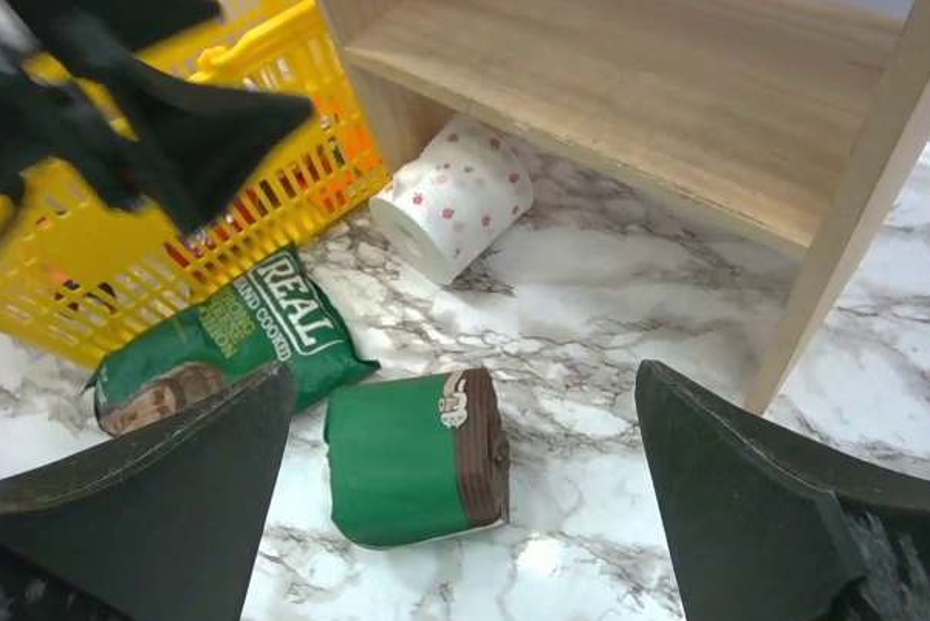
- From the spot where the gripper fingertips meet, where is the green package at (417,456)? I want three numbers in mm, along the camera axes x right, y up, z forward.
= (-39, -85, 252)
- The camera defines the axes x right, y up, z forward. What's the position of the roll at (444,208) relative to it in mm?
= (-34, 75, 510)
